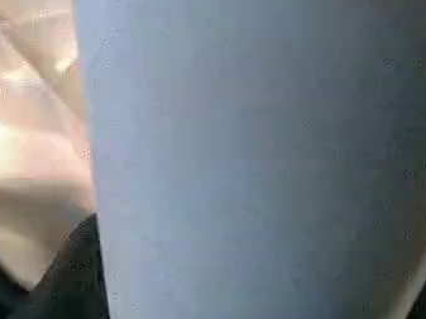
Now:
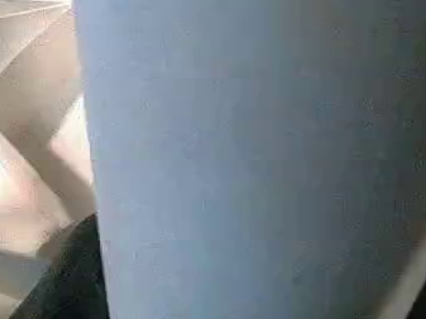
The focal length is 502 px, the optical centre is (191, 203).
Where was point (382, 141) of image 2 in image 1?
on the gripper
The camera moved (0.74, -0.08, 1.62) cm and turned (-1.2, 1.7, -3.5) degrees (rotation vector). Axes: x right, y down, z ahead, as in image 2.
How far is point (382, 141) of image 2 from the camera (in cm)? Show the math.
Match in image 1: it moves with the camera, so can't triangulate
Depth by eye ≈ 4.4 cm
